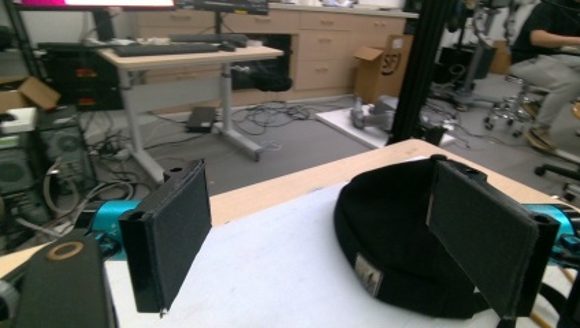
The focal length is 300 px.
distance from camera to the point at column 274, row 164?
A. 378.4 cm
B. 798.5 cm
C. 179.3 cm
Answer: C. 179.3 cm
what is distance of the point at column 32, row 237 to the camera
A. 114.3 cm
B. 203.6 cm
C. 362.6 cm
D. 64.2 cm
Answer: A. 114.3 cm
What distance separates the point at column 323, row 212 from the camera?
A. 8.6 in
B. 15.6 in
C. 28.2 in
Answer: B. 15.6 in
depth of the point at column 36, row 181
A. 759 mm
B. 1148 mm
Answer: B. 1148 mm
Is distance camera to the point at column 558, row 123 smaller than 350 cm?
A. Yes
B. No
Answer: A. Yes
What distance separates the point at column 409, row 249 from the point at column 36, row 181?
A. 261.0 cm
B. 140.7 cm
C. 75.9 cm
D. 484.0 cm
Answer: B. 140.7 cm
